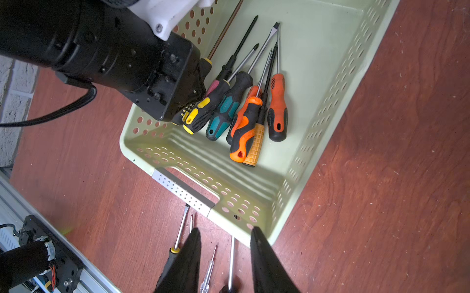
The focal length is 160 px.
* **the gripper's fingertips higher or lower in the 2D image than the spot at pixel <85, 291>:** higher
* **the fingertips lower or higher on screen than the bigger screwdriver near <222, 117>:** lower
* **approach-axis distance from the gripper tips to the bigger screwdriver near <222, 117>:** 155 millimetres
